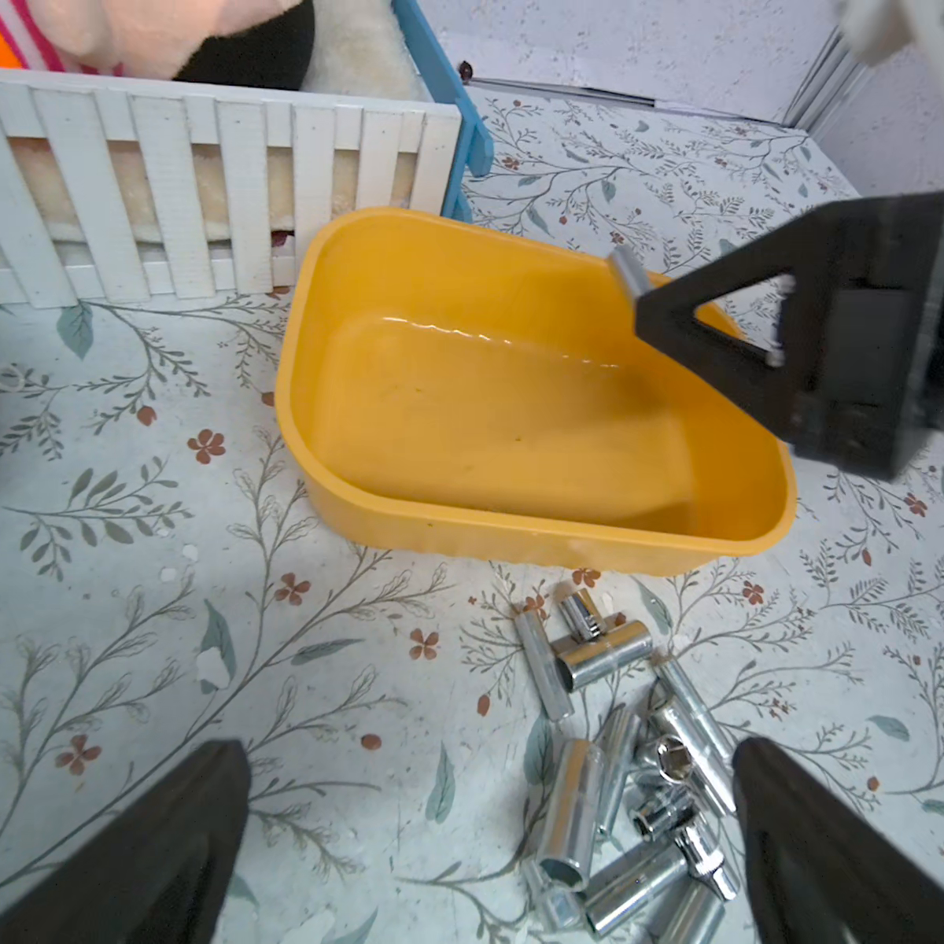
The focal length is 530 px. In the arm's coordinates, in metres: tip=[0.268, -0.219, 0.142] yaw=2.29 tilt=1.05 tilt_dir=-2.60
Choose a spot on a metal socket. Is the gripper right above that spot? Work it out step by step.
Metal socket: pixel (618, 647)
Where the gripper would land: (400, 795)
Gap right in the image ≈ 0.093 m
Gap up in the image ≈ 0.057 m
Image right, in the arm's axes = (cos(yaw), sin(yaw)) = (cos(2.29), sin(2.29)) = (-0.659, 0.752)
Image up, in the arm's axes = (-sin(yaw), cos(yaw)) = (-0.752, -0.659)
Move = gap right * image right + gap up * image up = 0.093 * (-0.659, 0.752) + 0.057 * (-0.752, -0.659) = (-0.104, 0.032) m
Target = tip + move = (0.268, -0.219) + (-0.104, 0.032) = (0.164, -0.187) m
Distance to move = sqrt((-0.104)^2 + 0.032^2) = 0.109 m
Lined up (within 0.02 m)? 0.109 >= 0.02, so no
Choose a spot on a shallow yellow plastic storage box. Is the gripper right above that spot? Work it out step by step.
Shallow yellow plastic storage box: pixel (487, 424)
Where the gripper would land: (400, 795)
Gap right in the image ≈ 0.029 m
Gap up in the image ≈ 0.168 m
Image right, in the arm's axes = (cos(yaw), sin(yaw)) = (cos(2.29), sin(2.29)) = (-0.659, 0.752)
Image up, in the arm's axes = (-sin(yaw), cos(yaw)) = (-0.752, -0.659)
Move = gap right * image right + gap up * image up = 0.029 * (-0.659, 0.752) + 0.168 * (-0.752, -0.659) = (-0.145, -0.089) m
Target = tip + move = (0.268, -0.219) + (-0.145, -0.089) = (0.123, -0.308) m
Distance to move = sqrt((-0.145)^2 + (-0.089)^2) = 0.170 m
Lined up (within 0.02 m)? 0.170 >= 0.02, so no
